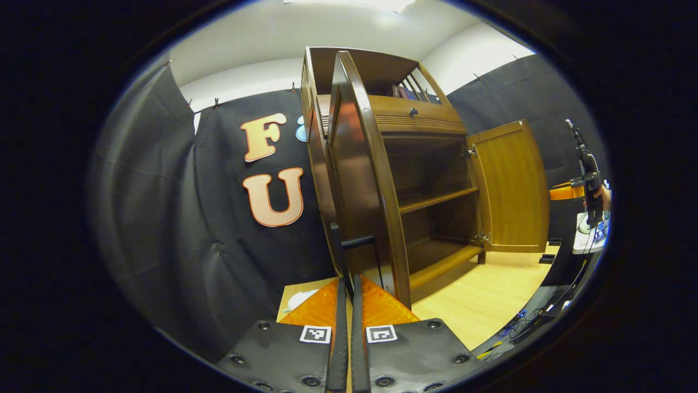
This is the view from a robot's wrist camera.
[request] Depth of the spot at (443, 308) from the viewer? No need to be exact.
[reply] 15 inches.
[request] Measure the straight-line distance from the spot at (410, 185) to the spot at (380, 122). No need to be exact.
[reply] 20 inches.
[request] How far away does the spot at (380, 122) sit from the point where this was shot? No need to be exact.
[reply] 17 inches.
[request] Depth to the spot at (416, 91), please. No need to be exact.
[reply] 28 inches.
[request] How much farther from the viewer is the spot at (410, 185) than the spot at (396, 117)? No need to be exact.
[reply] 16 inches.
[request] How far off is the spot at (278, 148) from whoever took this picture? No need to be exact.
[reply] 35 inches.
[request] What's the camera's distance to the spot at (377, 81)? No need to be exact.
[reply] 30 inches.
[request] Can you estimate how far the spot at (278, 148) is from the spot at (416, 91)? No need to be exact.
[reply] 33 inches.
